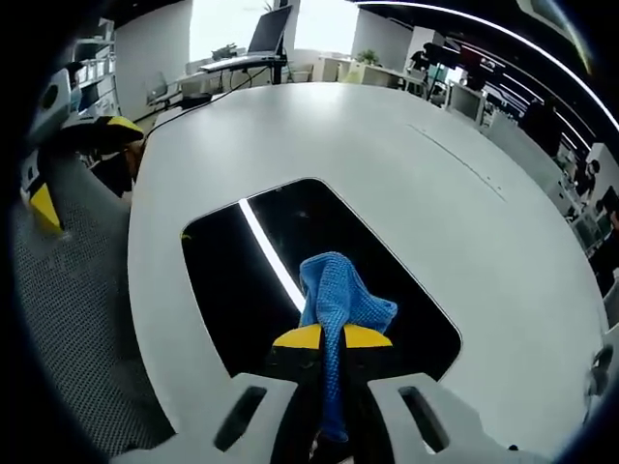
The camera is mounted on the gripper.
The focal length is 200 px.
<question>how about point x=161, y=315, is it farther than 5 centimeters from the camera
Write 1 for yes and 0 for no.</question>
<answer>1</answer>
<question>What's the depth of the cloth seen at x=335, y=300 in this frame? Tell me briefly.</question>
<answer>Depth: 10.9 centimeters.</answer>
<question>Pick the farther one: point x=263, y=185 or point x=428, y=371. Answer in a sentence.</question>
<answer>The farther one is point x=263, y=185.</answer>
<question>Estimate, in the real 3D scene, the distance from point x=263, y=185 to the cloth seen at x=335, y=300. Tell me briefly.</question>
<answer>roughly 15.5 centimeters</answer>
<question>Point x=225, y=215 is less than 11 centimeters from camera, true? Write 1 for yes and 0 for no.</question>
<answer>0</answer>
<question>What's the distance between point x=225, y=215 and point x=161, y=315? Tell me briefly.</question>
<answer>approx 11.0 centimeters</answer>
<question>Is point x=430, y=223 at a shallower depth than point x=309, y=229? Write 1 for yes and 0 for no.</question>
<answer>0</answer>
